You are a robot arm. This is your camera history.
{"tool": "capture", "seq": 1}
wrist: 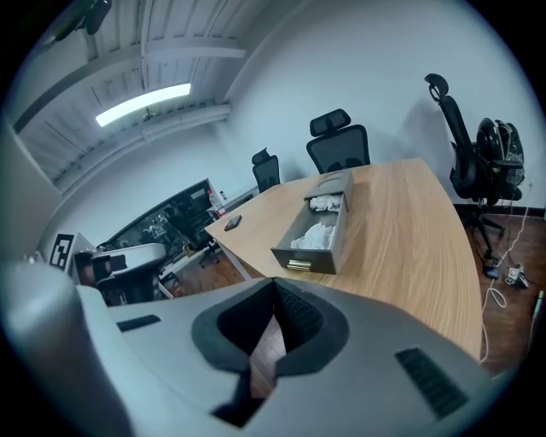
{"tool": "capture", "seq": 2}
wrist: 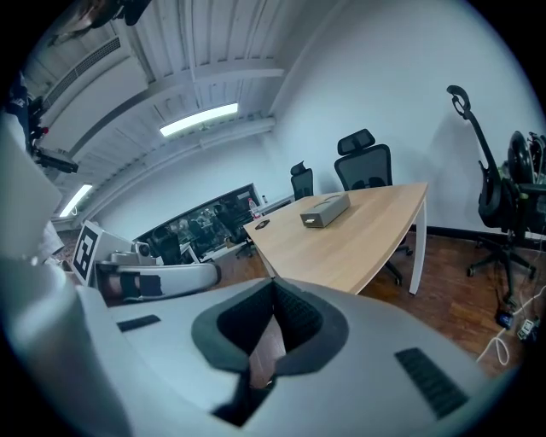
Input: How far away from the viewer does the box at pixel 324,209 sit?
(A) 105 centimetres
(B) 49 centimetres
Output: (B)
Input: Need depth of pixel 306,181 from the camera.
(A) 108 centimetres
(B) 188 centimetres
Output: (B)
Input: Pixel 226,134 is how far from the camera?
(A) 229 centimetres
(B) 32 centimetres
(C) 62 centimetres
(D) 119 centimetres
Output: (A)
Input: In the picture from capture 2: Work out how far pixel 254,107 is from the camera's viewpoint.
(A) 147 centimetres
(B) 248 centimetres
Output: (B)
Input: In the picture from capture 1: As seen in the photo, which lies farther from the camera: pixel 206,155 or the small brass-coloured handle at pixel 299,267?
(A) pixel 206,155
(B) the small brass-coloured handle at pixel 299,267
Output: (A)
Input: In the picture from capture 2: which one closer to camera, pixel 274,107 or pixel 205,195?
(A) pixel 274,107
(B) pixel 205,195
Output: (A)
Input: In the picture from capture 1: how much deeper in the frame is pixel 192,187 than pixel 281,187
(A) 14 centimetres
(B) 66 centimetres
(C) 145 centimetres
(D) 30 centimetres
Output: (C)
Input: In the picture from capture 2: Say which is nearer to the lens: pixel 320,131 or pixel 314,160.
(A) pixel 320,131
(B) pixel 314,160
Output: (A)
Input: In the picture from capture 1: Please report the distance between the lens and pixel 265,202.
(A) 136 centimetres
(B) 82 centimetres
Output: (B)
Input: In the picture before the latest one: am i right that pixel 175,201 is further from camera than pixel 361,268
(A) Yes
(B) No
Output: (A)
